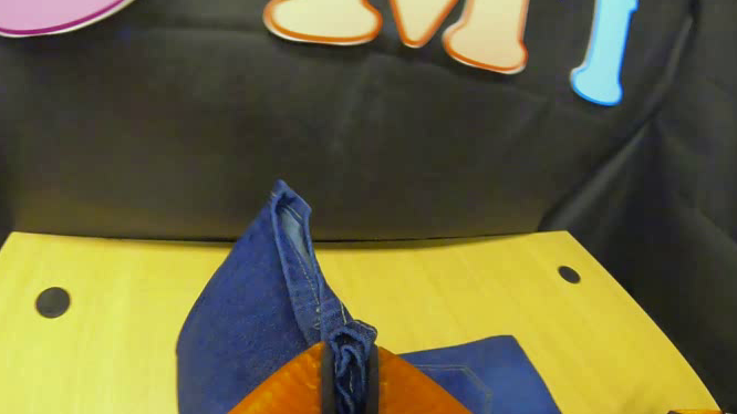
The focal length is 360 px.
<question>The yellow table at (95, 378) to point (554, 218), how far? (Unit: cm) Digits only.</question>
<answer>80.6</answer>
<question>Point (439, 169) to point (339, 359), how far? (Unit: cm) Digits only.</question>
<answer>36.7</answer>
<question>Point (462, 111) to point (75, 79), how far? (Unit: cm) Digits only.</question>
<answer>43.1</answer>
<question>Point (359, 52) to point (463, 107), how far? (Unit: cm) Digits only.</question>
<answer>15.2</answer>
<question>Tell me the distance from the viewpoint to the yellow table at (95, 378). (Unit: cm) Digits only.</question>
<answer>24.6</answer>
<question>Can you tell how far point (439, 169) is from the camera? (Unit: cm) Digits only.</question>
<answer>45.4</answer>
